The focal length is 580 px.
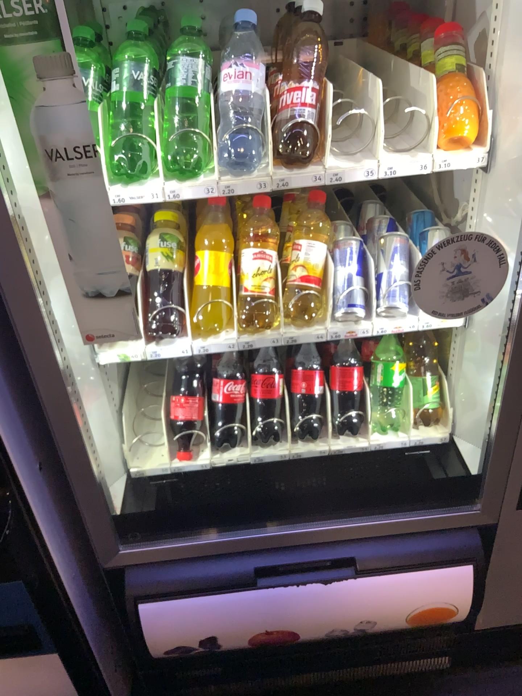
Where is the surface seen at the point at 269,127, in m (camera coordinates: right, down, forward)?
(0.01, -0.32, 0.88)

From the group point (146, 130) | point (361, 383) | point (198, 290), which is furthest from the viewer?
point (361, 383)

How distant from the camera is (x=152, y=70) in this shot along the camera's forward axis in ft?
2.67

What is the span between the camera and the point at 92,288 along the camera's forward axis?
76cm

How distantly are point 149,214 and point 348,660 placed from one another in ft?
3.42

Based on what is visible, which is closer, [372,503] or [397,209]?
[372,503]

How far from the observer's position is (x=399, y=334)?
1.18 meters

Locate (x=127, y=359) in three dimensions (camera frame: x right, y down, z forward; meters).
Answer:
(-0.24, 0.03, 1.06)

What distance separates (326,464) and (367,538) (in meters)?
0.21

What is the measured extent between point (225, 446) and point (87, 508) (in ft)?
1.11

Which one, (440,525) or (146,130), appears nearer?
(146,130)

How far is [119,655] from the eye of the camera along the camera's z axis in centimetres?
125

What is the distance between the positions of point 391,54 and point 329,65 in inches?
4.7

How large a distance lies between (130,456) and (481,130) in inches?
33.6

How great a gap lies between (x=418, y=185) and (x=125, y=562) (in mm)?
898

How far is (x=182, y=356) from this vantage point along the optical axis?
107 centimetres

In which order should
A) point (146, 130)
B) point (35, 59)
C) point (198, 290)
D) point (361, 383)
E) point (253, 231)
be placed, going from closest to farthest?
point (35, 59)
point (146, 130)
point (198, 290)
point (253, 231)
point (361, 383)

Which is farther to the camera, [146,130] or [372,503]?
[372,503]

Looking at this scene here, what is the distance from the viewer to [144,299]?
1.02m

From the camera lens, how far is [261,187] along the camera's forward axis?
869mm

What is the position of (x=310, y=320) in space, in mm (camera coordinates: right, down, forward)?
(89, -35, 1035)

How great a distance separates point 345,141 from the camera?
95 centimetres

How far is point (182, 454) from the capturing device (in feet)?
3.72
